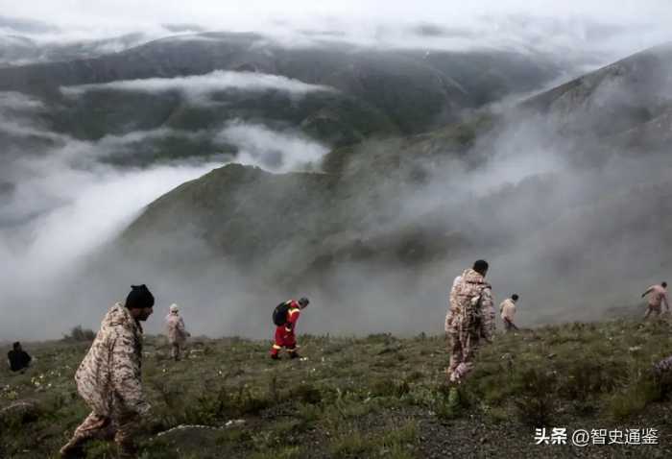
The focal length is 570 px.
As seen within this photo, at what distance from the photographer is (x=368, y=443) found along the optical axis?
716cm

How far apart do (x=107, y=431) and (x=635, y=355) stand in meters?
10.2

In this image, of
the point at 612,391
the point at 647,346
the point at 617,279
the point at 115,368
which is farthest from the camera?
the point at 617,279

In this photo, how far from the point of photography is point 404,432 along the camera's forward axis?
24.2 ft

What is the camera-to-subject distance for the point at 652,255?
2544 inches

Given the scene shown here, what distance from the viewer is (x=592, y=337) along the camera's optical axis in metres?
15.6

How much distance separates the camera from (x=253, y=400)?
9.34 metres

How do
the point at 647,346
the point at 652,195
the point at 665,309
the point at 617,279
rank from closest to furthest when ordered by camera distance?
the point at 647,346 → the point at 665,309 → the point at 617,279 → the point at 652,195

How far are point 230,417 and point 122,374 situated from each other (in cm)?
256

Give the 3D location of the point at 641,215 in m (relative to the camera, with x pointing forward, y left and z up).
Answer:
(74.88, -40.10, 1.83)

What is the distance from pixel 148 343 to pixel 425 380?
20460 millimetres

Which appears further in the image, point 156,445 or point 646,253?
point 646,253

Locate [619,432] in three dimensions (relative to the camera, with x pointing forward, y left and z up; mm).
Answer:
(7027, -3492, -2499)

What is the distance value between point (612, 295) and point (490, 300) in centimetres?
5042

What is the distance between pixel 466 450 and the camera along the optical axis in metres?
7.03

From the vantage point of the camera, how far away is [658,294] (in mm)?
23828

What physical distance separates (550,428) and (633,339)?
339 inches

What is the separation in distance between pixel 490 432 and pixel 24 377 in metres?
19.6

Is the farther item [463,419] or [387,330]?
[387,330]

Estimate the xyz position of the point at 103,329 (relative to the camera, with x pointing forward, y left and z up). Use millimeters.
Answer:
(7109, 2899, -1249)

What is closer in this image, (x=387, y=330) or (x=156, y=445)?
(x=156, y=445)

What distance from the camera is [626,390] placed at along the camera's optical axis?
7.99 m

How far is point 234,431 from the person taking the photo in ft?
26.7
